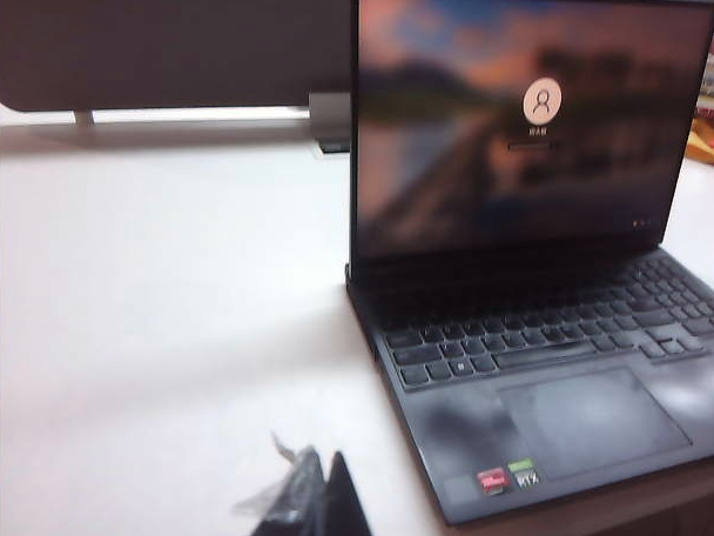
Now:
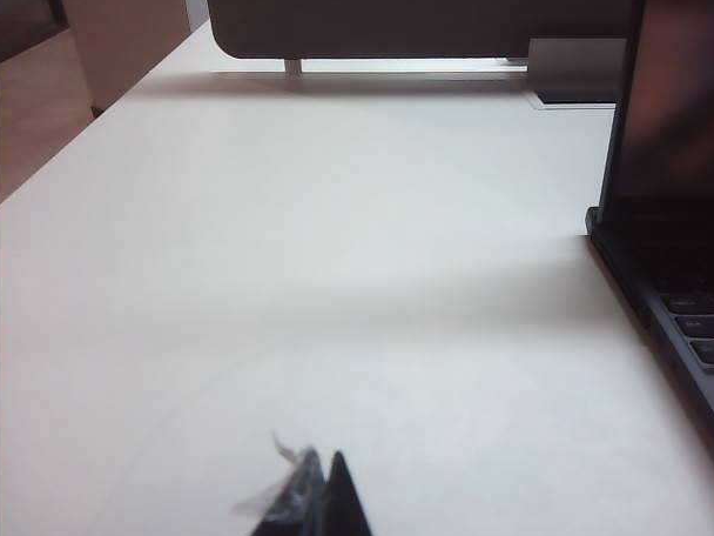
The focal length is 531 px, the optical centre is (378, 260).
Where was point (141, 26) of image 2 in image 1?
out of view
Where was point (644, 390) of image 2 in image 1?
[372, 409]
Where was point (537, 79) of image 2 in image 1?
[318, 127]
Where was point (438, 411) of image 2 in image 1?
[226, 455]
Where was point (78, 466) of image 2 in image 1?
out of view
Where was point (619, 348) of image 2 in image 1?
[360, 378]
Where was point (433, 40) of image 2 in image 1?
[222, 94]
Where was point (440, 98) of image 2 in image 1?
[233, 150]
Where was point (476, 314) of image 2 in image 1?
[258, 367]
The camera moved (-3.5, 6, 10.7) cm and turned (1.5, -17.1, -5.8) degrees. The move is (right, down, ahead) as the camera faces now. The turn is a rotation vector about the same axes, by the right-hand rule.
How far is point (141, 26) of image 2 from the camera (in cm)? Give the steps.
Match in image 1: out of view, so can't triangulate
Depth ≈ 208.5 cm
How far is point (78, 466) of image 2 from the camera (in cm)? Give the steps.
Match in image 1: out of view, so can't triangulate
Depth ≈ 24.3 cm
